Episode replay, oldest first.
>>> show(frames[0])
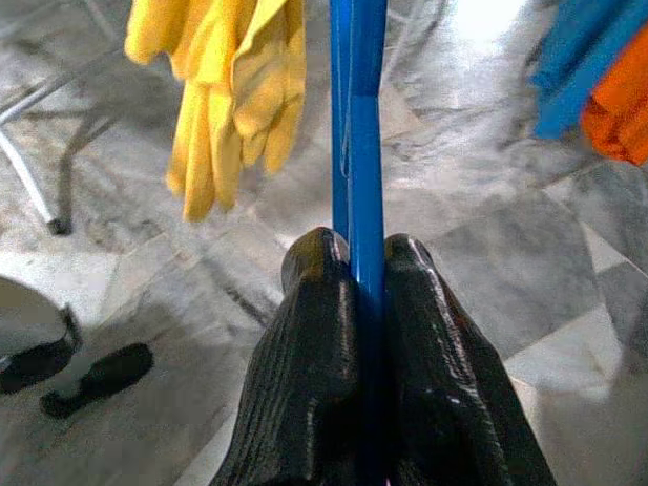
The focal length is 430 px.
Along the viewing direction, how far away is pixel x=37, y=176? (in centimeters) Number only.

92.3

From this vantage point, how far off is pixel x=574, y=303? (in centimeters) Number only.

87.9

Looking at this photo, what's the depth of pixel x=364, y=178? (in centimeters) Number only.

8.3

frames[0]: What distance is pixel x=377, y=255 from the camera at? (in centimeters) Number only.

7.8

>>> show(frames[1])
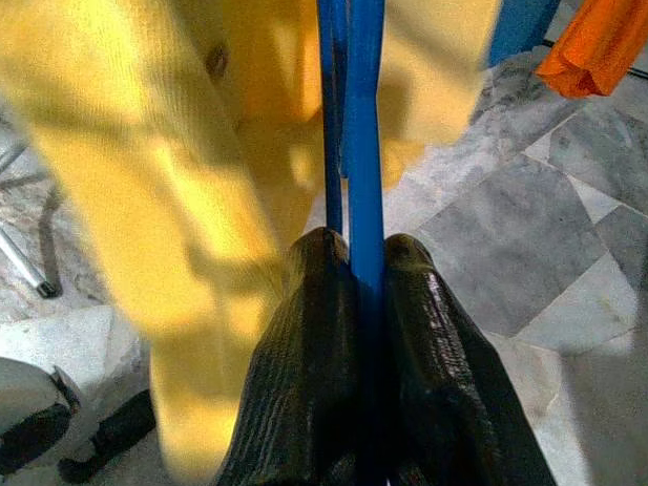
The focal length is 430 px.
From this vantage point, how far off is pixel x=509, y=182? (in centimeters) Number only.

95.4

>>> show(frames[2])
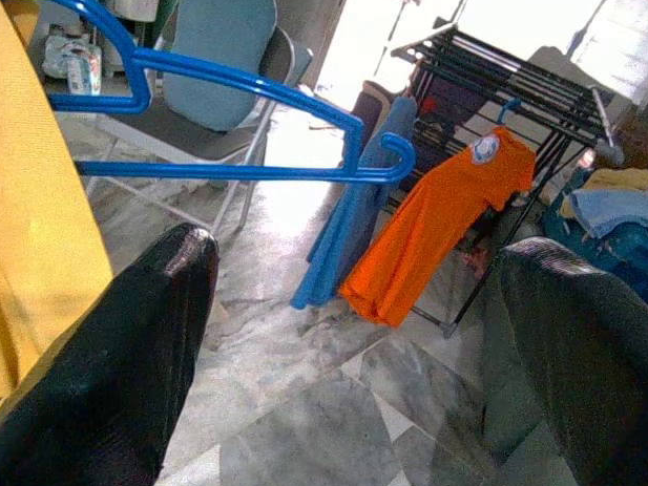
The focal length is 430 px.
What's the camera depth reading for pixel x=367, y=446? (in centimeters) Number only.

99.7

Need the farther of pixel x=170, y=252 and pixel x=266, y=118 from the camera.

pixel x=266, y=118

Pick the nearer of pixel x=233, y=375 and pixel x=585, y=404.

pixel x=585, y=404

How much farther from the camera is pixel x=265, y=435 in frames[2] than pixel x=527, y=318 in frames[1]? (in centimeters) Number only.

12.9

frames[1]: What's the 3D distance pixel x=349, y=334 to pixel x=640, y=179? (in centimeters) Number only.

113.3

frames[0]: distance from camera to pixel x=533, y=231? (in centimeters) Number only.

94.7

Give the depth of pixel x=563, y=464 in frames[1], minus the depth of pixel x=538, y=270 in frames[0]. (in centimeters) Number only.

-20.5

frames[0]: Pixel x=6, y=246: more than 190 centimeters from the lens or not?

No

